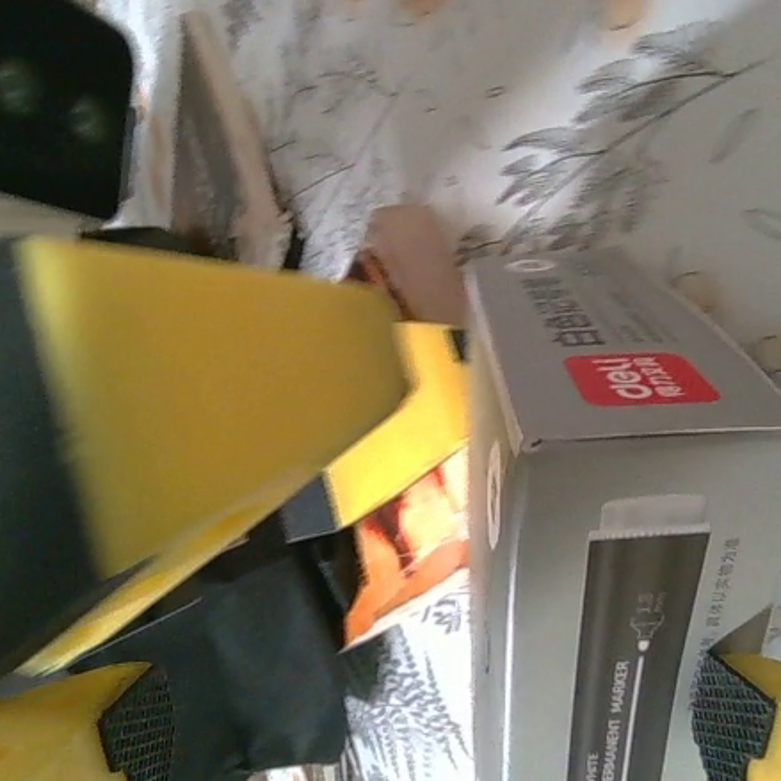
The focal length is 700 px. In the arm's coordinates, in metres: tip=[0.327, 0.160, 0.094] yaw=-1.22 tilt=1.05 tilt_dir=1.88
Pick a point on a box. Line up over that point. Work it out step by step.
Box: at (614, 587)
Going straight down, the gripper lands at: (501, 660)
Error right in the picture ≈ 0.013 m
Error up in the picture ≈ 0.018 m
Picture right, in the arm's axes = (cos(yaw), sin(yaw)) = (cos(-1.22), sin(-1.22)) = (0.344, -0.939)
Picture up, in the arm's axes = (-sin(yaw), cos(yaw)) = (0.939, 0.344)
Move = error right × picture right + error up × picture up = 0.013 × (0.344, -0.939) + 0.018 × (0.939, 0.344) = (0.021, -0.006) m
Target = tip + move = (0.327, 0.160) + (0.021, -0.006) = (0.348, 0.154) m
Distance to move = √(0.021² + (-0.006)²) = 0.022 m
Lined up already (within 0.02 m)? 0.022 ≥ 0.02, so no
